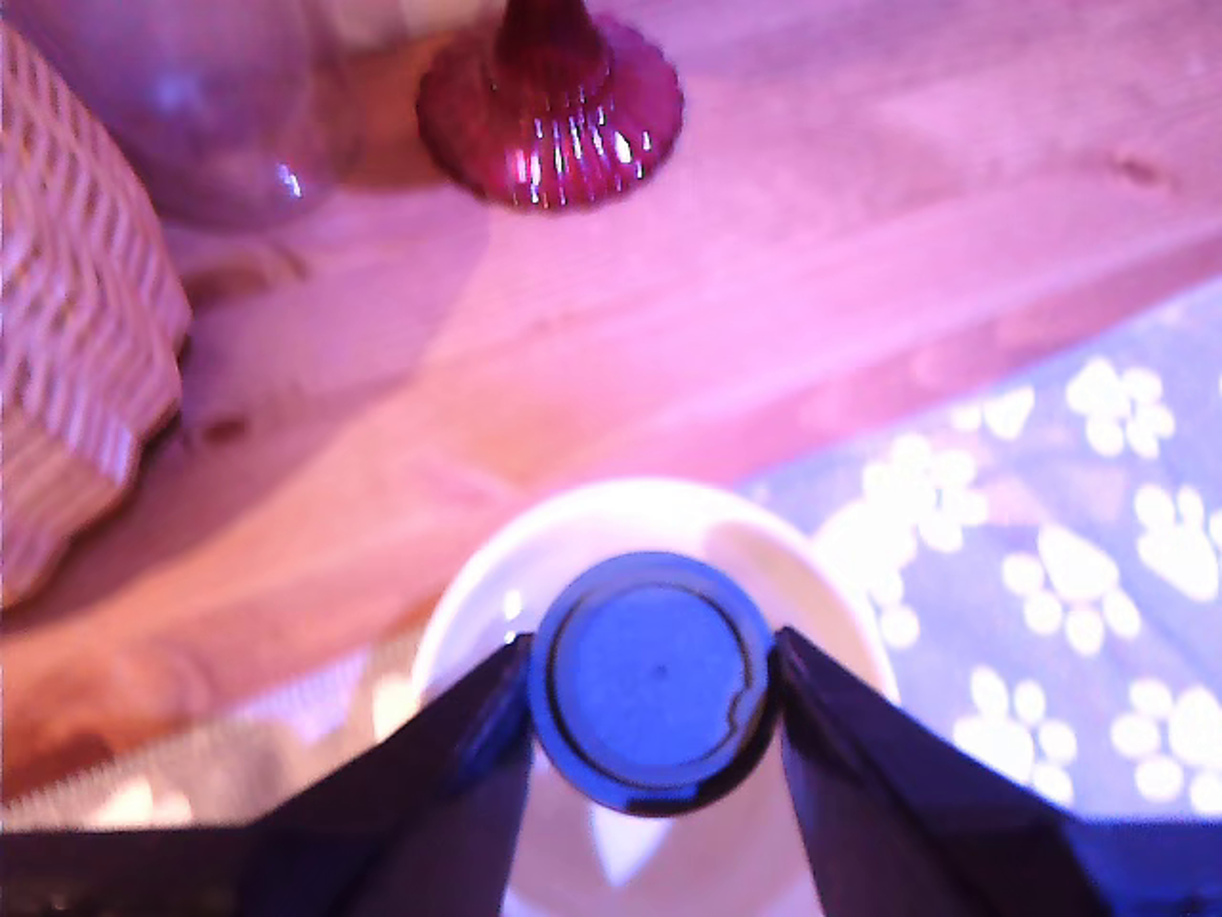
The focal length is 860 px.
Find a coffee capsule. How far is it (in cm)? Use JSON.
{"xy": [652, 682], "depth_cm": 11.8}
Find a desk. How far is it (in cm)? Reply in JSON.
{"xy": [823, 251], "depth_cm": 28.3}
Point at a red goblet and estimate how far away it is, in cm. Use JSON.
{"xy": [548, 107], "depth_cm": 27.9}
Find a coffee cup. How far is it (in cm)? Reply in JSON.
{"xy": [795, 572], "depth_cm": 15.7}
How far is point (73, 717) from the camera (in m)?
0.217
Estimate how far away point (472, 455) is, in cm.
25.0
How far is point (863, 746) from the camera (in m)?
0.090
